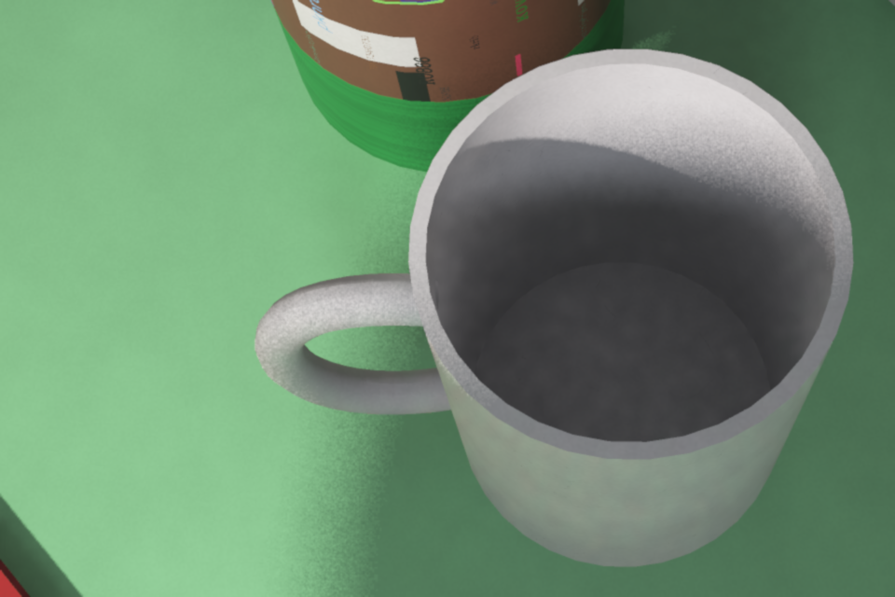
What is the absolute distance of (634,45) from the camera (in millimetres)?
391

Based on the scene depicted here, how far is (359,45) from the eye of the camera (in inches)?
12.89

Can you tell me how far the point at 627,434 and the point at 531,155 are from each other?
3.32 inches

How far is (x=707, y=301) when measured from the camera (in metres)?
0.361

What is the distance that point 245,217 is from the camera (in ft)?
1.263

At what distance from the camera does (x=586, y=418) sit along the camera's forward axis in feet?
1.163

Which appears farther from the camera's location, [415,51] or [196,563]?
[196,563]

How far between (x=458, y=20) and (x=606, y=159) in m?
0.042

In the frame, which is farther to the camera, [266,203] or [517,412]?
[266,203]

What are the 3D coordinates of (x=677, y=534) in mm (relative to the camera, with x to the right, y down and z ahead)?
(48, 50, 316)

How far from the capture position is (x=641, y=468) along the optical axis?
0.834 ft

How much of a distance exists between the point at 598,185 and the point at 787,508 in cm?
9.0

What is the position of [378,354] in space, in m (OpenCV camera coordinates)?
(-0.017, 0.014, 0.369)

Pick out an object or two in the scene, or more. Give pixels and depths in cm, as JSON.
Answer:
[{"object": "mug", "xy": [604, 300], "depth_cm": 36.4}]

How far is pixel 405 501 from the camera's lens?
1.168 feet

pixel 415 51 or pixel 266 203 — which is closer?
pixel 415 51

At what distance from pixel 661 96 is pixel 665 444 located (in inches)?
2.81

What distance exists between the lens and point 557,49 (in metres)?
0.342
